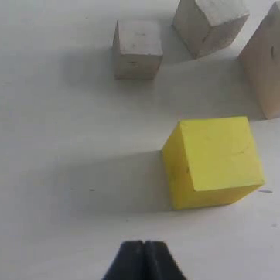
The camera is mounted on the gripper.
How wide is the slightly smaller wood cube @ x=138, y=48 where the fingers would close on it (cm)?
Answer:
roughly 4.4 centimeters
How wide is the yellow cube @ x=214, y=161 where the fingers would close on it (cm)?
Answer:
roughly 8.2 centimeters
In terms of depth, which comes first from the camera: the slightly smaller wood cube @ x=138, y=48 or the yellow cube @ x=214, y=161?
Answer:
the yellow cube
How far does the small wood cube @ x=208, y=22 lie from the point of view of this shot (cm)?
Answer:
roughly 36.0 centimeters
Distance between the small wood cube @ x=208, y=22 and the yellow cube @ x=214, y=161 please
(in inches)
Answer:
roughly 5.9 inches
